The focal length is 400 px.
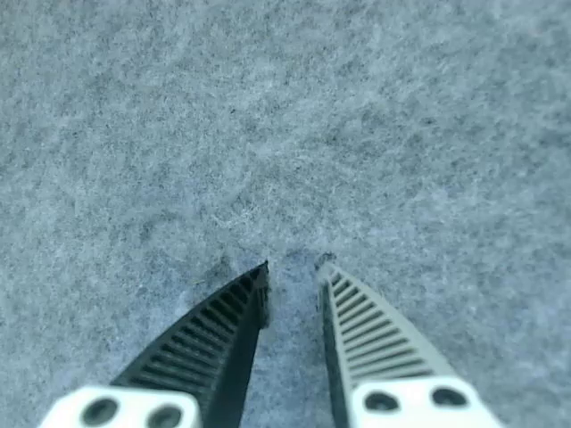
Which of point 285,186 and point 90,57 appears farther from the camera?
point 90,57

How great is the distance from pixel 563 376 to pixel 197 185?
12.3 cm

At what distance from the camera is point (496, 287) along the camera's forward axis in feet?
0.355

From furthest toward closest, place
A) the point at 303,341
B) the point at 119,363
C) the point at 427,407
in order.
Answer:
the point at 119,363
the point at 303,341
the point at 427,407

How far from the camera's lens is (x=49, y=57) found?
178 mm

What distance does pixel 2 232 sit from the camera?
19.0cm

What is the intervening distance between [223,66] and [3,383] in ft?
0.592

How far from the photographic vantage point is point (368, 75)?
122mm

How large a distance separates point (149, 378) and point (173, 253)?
2.91 inches

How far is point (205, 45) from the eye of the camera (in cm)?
14.5

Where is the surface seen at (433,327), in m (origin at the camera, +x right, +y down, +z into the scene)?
(0.042, 0.032, 0.115)

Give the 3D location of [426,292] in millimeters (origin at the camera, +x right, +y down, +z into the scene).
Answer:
(40, 23, 115)

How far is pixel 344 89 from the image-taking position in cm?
12.5

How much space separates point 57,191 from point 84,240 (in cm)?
2.6

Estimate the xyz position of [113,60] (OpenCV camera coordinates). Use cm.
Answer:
(-6.9, -6.2, 16.3)

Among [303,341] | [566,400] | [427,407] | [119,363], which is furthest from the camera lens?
[119,363]

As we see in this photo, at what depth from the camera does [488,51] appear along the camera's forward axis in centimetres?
10.9

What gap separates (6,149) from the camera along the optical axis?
0.620 feet

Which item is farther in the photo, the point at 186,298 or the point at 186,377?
the point at 186,298

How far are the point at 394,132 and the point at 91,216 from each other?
12.5 centimetres

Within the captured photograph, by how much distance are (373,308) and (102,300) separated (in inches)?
4.58

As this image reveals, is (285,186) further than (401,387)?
Yes

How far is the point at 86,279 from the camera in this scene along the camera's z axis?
16.9cm
